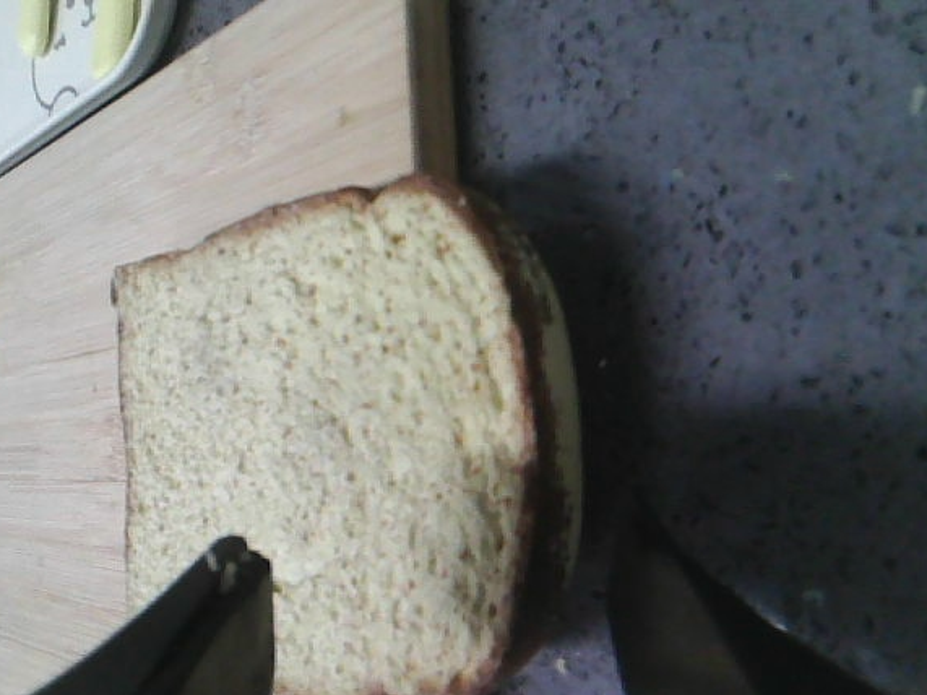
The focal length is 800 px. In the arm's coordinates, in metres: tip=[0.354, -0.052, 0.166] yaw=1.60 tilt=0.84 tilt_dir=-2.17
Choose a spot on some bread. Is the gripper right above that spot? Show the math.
Bread: at (349, 388)
Going straight down, the gripper lands at: (548, 566)
Offset right in the picture ~ -0.045 m
Offset up in the picture ~ 0.033 m
Picture right, in the arm's axes = (cos(yaw), sin(yaw)) = (cos(1.60), sin(1.60)) = (-0.029, 1.000)
Picture up, in the arm's axes = (-sin(yaw), cos(yaw)) = (-1.000, -0.029)
Move = offset right * picture right + offset up * picture up = -0.045 * (-0.029, 1.000) + 0.033 * (-1.000, -0.029) = (-0.032, -0.046) m
New position = tip + move = (0.354, -0.052) + (-0.032, -0.046) = (0.322, -0.098) m
Distance to move = sqrt((-0.032)**2 + (-0.046)**2) = 0.056 m
Lined up (within 0.02 m)? 0.056 >= 0.02, so no
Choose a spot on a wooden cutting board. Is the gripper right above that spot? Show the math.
Wooden cutting board: at (314, 96)
Going straight down, the gripper lands at: (548, 566)
Offset right in the picture ~ -0.074 m
Offset up in the picture ~ 0.111 m
Picture right, in the arm's axes = (cos(yaw), sin(yaw)) = (cos(1.60), sin(1.60)) = (-0.029, 1.000)
Picture up, in the arm's axes = (-sin(yaw), cos(yaw)) = (-1.000, -0.029)
Move = offset right * picture right + offset up * picture up = -0.074 * (-0.029, 1.000) + 0.111 * (-1.000, -0.029) = (-0.109, -0.077) m
New position = tip + move = (0.354, -0.052) + (-0.109, -0.077) = (0.245, -0.129) m
Distance to move = sqrt((-0.109)**2 + (-0.077)**2) = 0.133 m
Lined up (within 0.02 m)? 0.133 >= 0.02, so no
